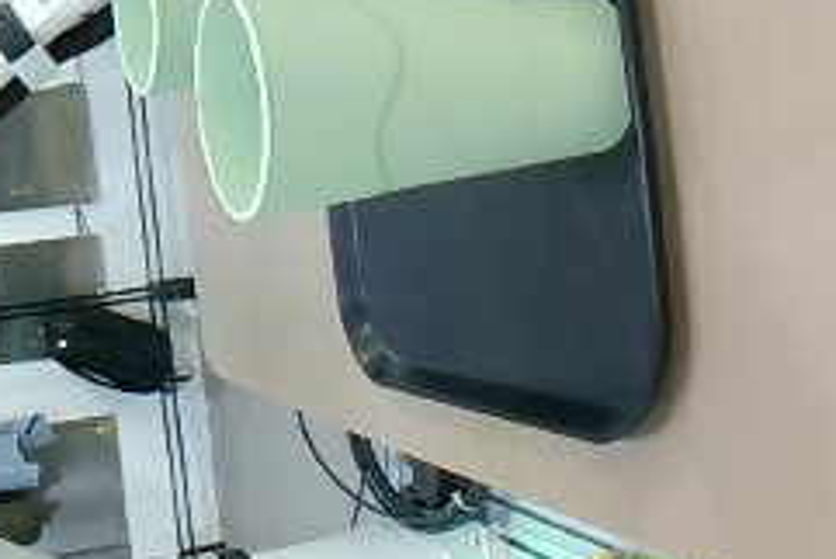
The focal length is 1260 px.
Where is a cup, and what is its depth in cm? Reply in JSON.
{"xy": [338, 92], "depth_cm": 42.8}
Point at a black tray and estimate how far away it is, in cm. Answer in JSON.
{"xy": [497, 296], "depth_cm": 61.1}
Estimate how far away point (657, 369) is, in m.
0.469
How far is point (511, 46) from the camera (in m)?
0.456
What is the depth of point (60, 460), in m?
4.387
